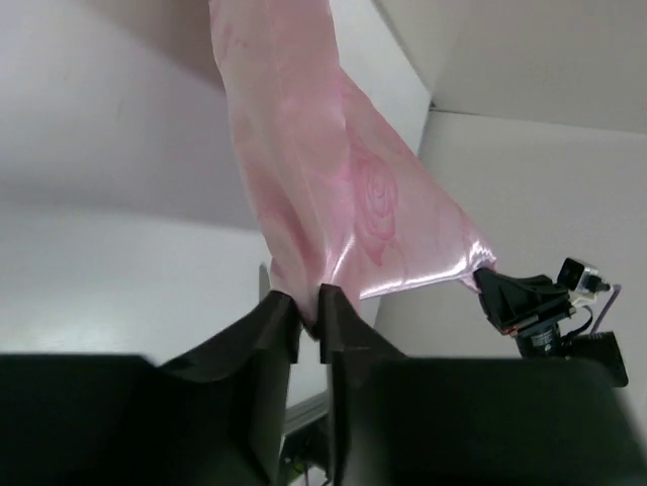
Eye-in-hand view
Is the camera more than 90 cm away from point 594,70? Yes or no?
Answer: No.
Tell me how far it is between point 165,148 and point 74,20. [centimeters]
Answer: It's about 11.8 cm.
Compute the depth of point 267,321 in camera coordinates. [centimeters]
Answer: 10.4 cm or so.
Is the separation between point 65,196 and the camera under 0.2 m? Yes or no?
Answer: No.
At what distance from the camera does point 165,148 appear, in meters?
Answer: Depth: 0.373 m.
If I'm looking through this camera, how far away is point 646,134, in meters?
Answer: That's 0.802 m.
